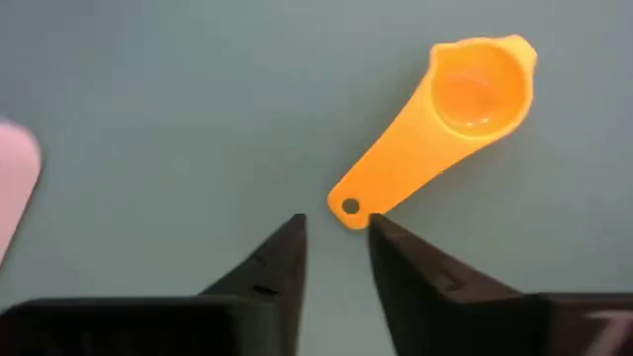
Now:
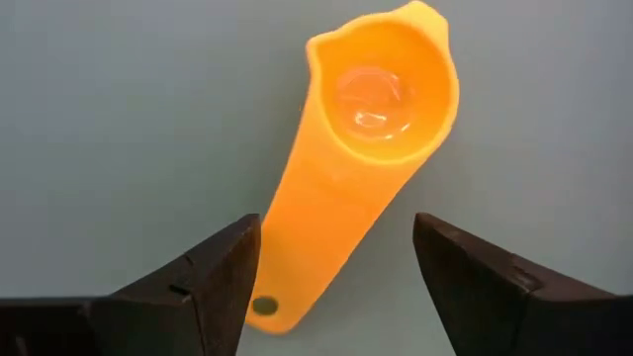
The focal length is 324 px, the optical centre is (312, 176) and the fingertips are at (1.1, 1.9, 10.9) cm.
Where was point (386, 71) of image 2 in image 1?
[482, 79]
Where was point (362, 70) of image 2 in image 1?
[465, 74]
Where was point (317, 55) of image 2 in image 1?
[437, 57]
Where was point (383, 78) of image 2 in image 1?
[479, 83]
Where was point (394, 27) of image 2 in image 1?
[495, 50]
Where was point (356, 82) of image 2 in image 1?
[459, 81]
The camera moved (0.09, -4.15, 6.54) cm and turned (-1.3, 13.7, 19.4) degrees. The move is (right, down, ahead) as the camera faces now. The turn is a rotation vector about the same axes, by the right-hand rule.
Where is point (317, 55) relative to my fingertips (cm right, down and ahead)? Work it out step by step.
Match in image 1: (437, 57)
Lens distortion: too large to triangulate
Depth ≈ 9.2 cm
Right of the camera = (x − centre x) × depth / focal length = (317 − 312) × 9.2 / 324 = 0.1 cm
Down from the camera = (y − centre y) × depth / focal length = (55 − 176) × 9.2 / 324 = -3.4 cm
Offset = (right, down, depth) − fingertips = (0.1, -3.4, 9.2) − (1.1, 1.9, 10.9) = (-1.0, -5.3, -1.7) cm
Between the fingers? no
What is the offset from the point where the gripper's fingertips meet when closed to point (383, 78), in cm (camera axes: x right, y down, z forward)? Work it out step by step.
Match in image 1: (479, 83)
Lens distortion: too large to triangulate
Depth ≈ 10.5 cm
Right of the camera = (x − centre x) × depth / focal length = (383 − 312) × 10.5 / 324 = 2.3 cm
Down from the camera = (y − centre y) × depth / focal length = (78 − 176) × 10.5 / 324 = -3.2 cm
Offset = (right, down, depth) − fingertips = (2.3, -3.2, 10.5) − (1.1, 1.9, 10.9) = (1.2, -5.1, -0.4) cm
Between the fingers? no
